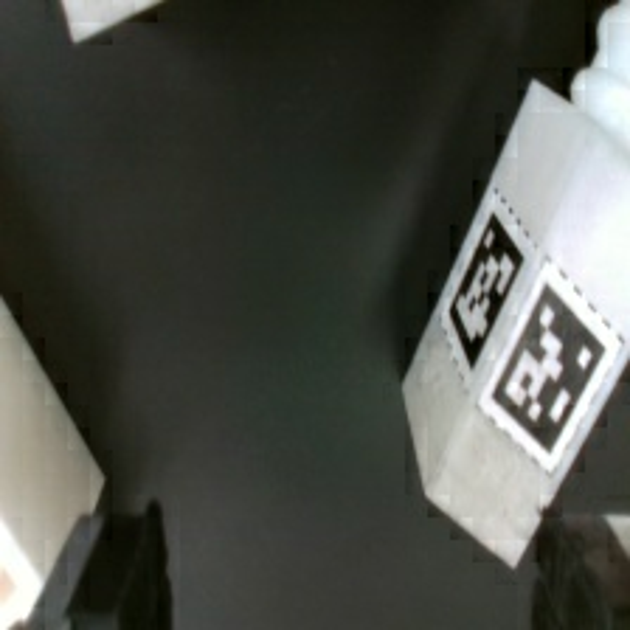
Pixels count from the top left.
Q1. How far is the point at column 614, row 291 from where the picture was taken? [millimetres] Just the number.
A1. 102

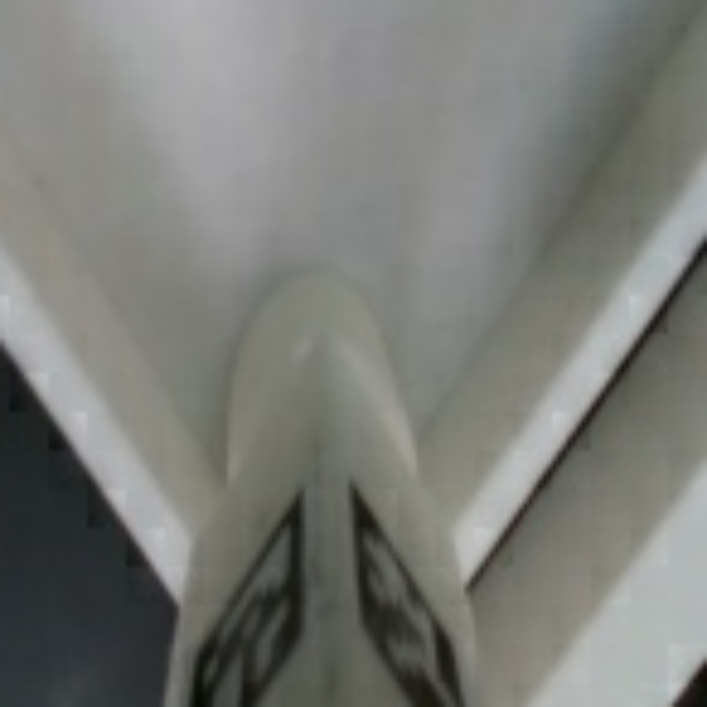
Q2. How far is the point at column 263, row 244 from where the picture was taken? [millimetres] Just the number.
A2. 150

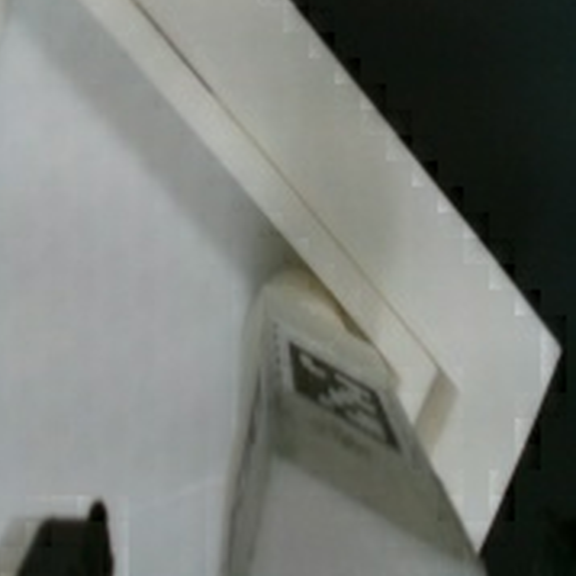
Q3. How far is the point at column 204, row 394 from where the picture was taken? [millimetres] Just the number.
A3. 155

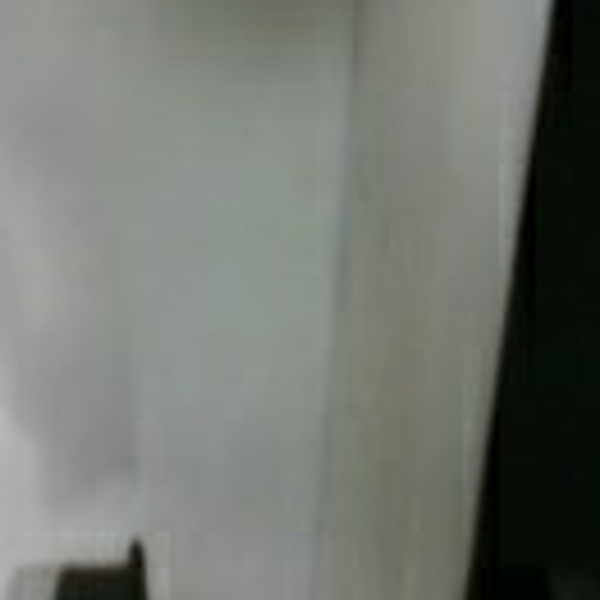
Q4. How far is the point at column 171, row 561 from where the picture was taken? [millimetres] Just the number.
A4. 98

